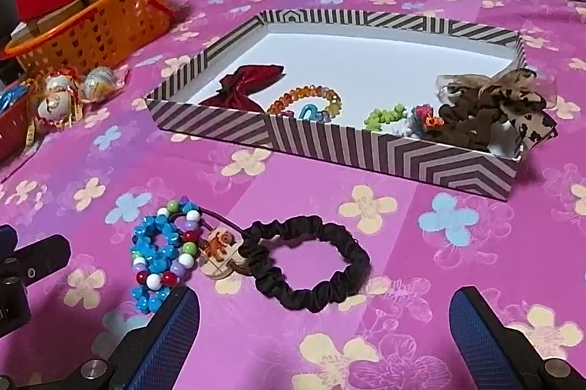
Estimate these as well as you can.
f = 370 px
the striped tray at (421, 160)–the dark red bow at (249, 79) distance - 20.9 centimetres
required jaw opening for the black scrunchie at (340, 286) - 6.0 centimetres
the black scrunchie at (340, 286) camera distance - 19.5 centimetres
